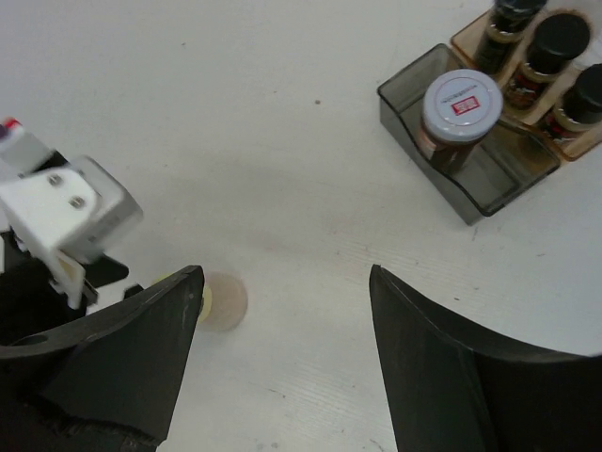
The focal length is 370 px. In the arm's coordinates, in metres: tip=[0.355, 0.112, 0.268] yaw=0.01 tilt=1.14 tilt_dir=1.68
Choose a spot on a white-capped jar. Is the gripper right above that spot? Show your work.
White-capped jar: pixel (460, 102)
Going straight down, the gripper lands at: (342, 302)
Error right in the picture ≈ 0.110 m
Error up in the picture ≈ 0.157 m
Picture right, in the arm's axes = (cos(yaw), sin(yaw)) = (cos(0.01), sin(0.01)) = (1.000, 0.010)
Picture up, in the arm's axes = (-sin(yaw), cos(yaw)) = (-0.010, 1.000)
Move = error right × picture right + error up × picture up = 0.110 × (1.000, 0.010) + 0.157 × (-0.010, 1.000) = (0.108, 0.158) m
New position = tip + move = (0.355, 0.112) + (0.108, 0.158) = (0.463, 0.270) m
Distance to move = √(0.108² + 0.158²) = 0.191 m
Lined up (within 0.02 m)? 0.191 ≥ 0.02, so no
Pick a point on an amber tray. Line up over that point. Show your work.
Amber tray: pixel (467, 40)
Going straight down, the gripper lands at: (342, 302)
Error right in the picture ≈ 0.133 m
Error up in the picture ≈ 0.247 m
Picture right, in the arm's axes = (cos(yaw), sin(yaw)) = (cos(0.01), sin(0.01)) = (1.000, 0.010)
Picture up, in the arm's axes = (-sin(yaw), cos(yaw)) = (-0.010, 1.000)
Move = error right × picture right + error up × picture up = 0.133 × (1.000, 0.010) + 0.247 × (-0.010, 1.000) = (0.131, 0.248) m
New position = tip + move = (0.355, 0.112) + (0.131, 0.248) = (0.486, 0.360) m
Distance to move = √(0.131² + 0.248²) = 0.280 m
Lined up before the move (within 0.02 m)? 0.280 ≥ 0.02, so no
